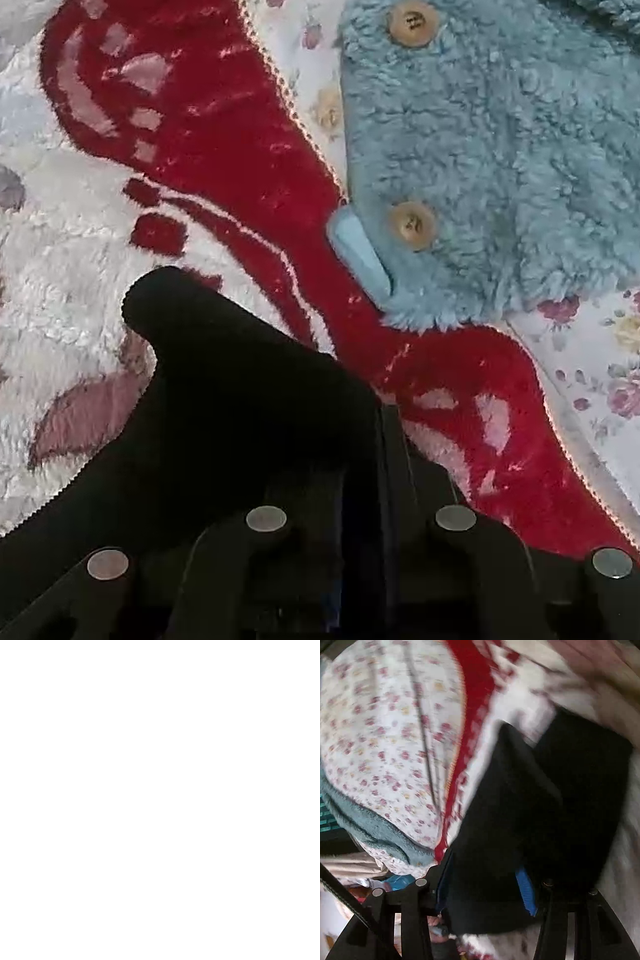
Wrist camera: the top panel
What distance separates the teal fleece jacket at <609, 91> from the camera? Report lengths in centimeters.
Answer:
~22 cm
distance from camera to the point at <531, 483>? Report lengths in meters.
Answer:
~0.24 m
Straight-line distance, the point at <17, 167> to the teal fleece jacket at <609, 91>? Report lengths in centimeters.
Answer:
~29 cm
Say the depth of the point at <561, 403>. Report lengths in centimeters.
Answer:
~28 cm
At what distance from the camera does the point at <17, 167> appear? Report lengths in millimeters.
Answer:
~179 mm
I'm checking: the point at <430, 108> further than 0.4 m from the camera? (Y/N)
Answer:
N
